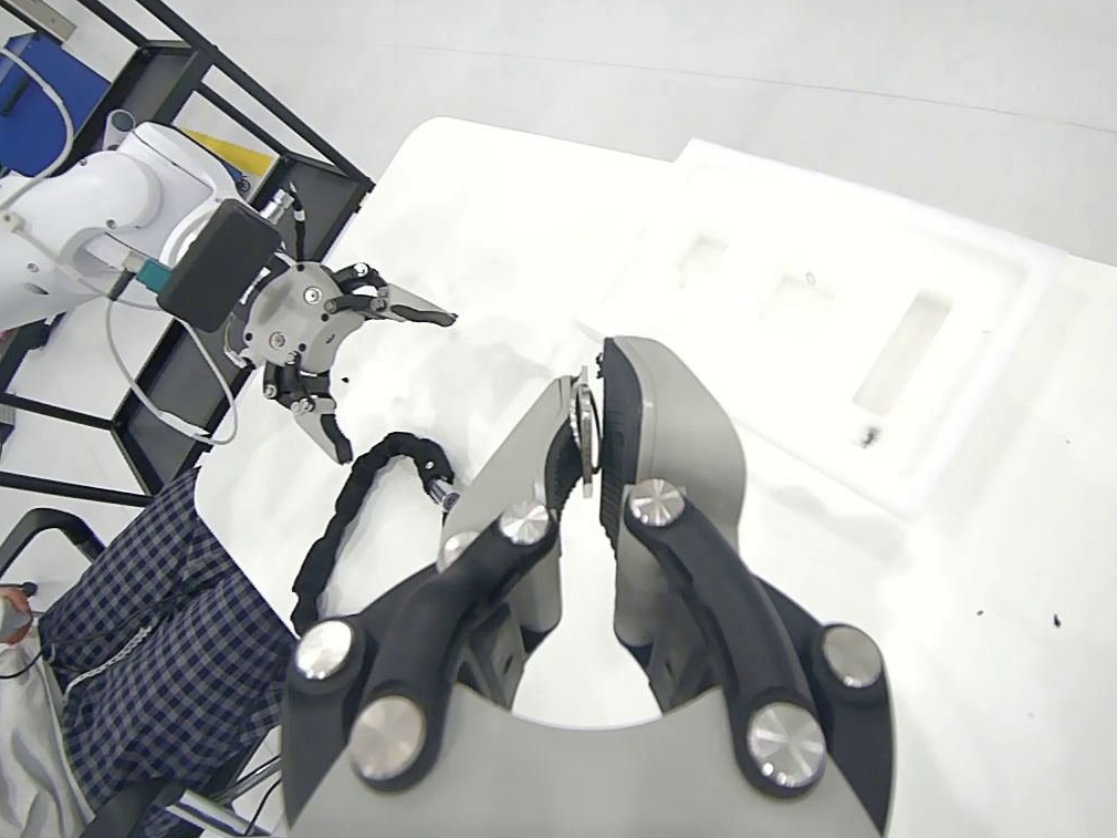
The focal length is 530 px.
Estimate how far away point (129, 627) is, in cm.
71.3
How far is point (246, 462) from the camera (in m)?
0.630
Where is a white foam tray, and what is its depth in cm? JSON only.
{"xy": [852, 322], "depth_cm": 37.8}
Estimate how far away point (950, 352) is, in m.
0.342
